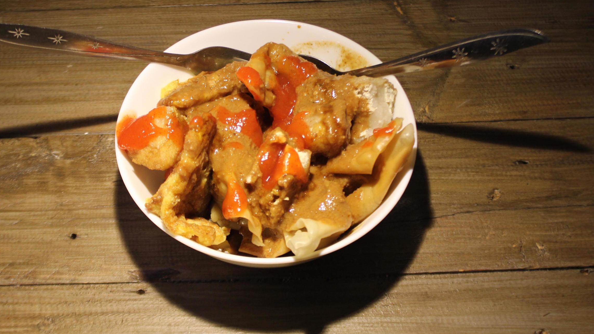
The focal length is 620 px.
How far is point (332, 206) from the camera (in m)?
0.272
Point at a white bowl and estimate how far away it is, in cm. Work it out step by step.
Position in the image: (251, 43)
Opposite edges: (118, 118), (408, 102)
Apparent size = √((408 - 118)² + (118 - 102)²) = 290 px
Physical size ≈ 15.3 cm
Distance from the camera = focal length · physical size / apparent size = 620 · 15.3 / 290 = 32.7 cm
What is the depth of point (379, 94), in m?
0.291
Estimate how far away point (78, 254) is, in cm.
33.5
